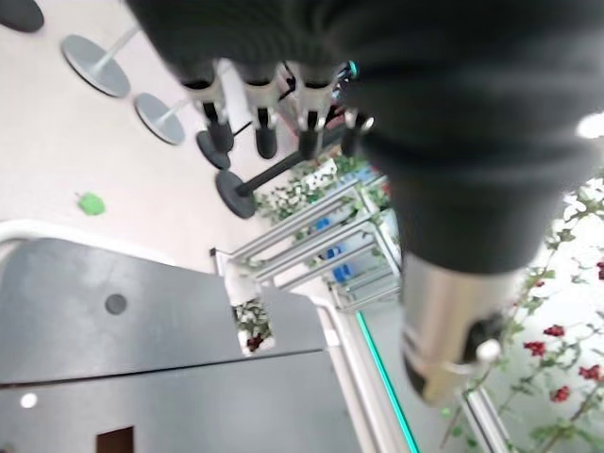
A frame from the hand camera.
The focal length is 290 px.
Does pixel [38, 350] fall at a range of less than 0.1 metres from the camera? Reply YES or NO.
NO.
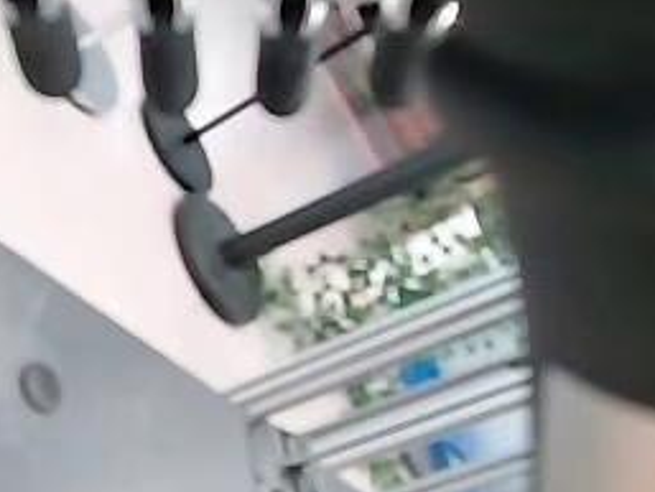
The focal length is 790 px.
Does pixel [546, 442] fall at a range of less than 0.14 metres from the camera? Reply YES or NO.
YES.
